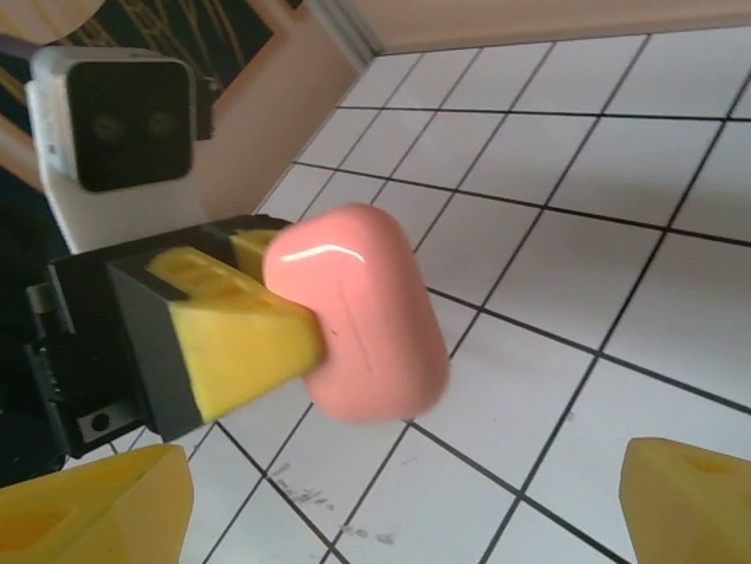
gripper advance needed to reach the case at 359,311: 4.9 centimetres
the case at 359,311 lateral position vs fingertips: 1.1 centimetres to the left
